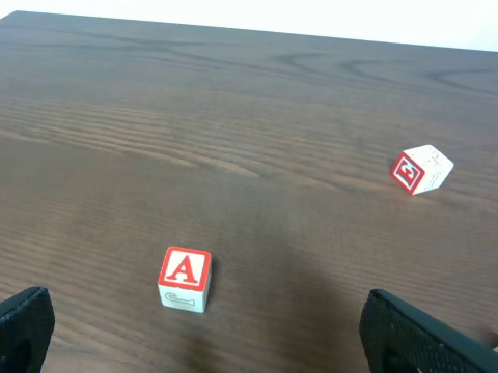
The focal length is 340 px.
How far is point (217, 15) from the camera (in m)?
0.56
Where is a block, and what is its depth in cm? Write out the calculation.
Position in the image: (184, 281)
Edges: (179, 309), (189, 248)
Span in pixels = √((189 - 179)² + (309 - 248)²) = 62 px
Actual span ≈ 4.1 cm
Depth = focal length × actual span / span in pixels = 340 × 4.1 / 62 = 22.5 cm
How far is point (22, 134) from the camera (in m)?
0.37
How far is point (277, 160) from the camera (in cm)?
33.6
